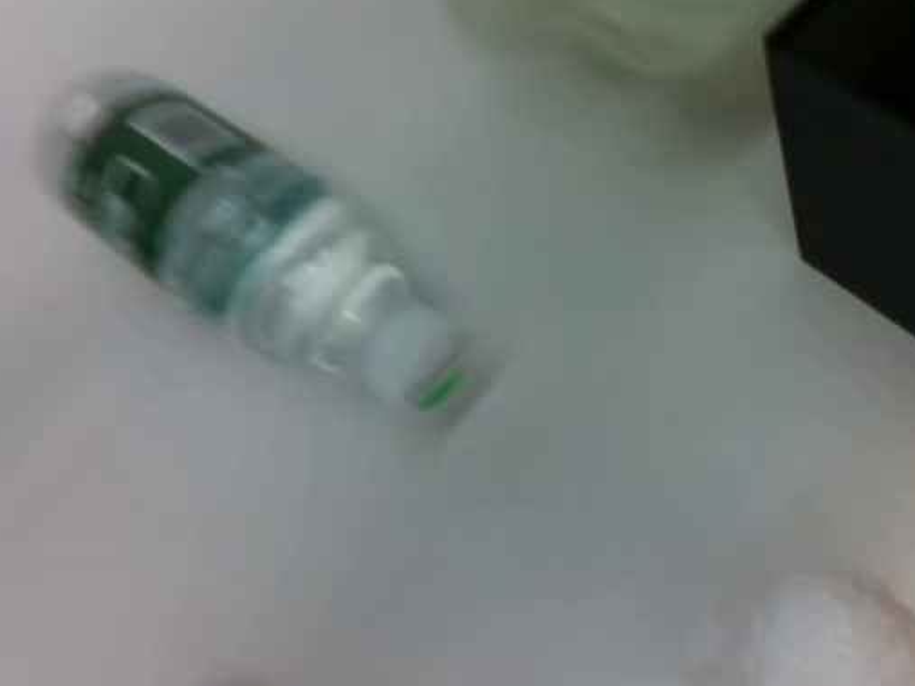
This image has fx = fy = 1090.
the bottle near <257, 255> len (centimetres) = 17.7
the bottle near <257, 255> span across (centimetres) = 5.7
